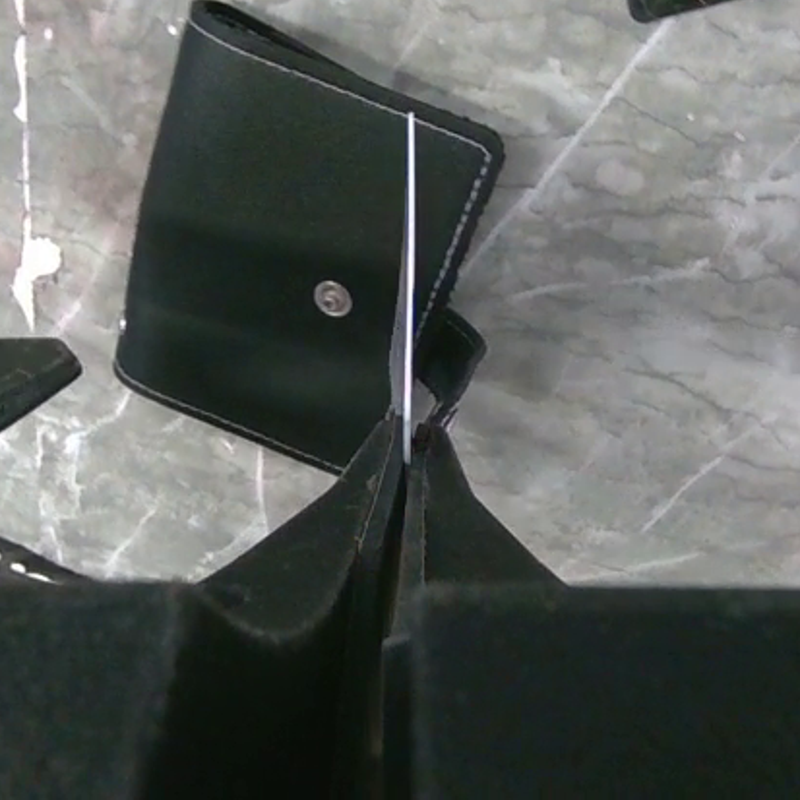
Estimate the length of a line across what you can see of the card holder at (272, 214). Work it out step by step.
Actual size ≈ 8.0 cm
Edge pixels: (142, 203), (454, 281)
Size in pixels = √((454 - 142)² + (281 - 203)²) = 322 px
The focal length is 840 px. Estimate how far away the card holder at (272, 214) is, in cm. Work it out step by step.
Distance = focal length · actual size / size in pixels = 840 · 8.0 / 322 = 20.9 cm
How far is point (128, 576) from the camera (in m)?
0.298
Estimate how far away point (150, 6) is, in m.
0.196
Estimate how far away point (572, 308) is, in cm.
19.7
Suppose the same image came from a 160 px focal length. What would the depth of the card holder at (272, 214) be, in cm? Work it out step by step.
Distance = focal length · actual size / size in pixels = 160 · 8.0 / 322 = 4.0 cm
